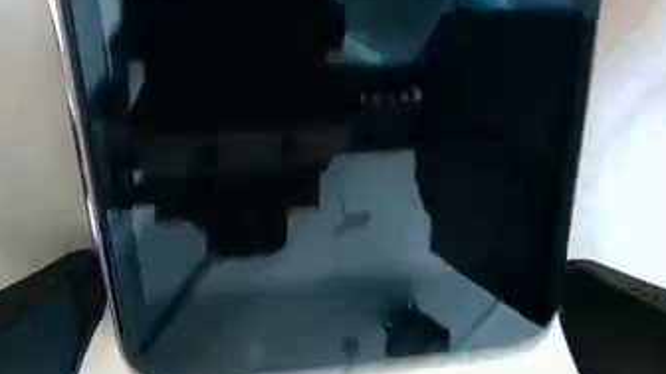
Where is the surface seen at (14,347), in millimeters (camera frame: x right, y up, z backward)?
(-40, -20, -78)

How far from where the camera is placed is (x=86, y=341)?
101 millimetres

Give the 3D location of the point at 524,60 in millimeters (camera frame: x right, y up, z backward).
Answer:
(25, 17, -87)

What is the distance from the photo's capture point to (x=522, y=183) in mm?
94

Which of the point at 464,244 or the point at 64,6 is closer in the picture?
the point at 64,6

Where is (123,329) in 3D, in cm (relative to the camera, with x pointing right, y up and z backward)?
(-3.1, -2.1, -9.3)

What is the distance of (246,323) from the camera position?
9.6cm

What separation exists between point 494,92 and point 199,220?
0.04m

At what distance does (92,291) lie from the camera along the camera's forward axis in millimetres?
99

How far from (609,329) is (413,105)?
4.4 cm

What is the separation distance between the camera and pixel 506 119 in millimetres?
90

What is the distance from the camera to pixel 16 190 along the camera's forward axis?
8.9 cm

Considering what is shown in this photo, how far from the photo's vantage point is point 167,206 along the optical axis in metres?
0.09

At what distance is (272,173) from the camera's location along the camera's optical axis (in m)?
0.09

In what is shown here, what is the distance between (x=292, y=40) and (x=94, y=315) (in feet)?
0.18

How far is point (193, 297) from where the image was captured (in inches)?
3.64

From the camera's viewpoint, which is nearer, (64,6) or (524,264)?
(64,6)

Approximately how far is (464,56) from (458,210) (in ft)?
0.07
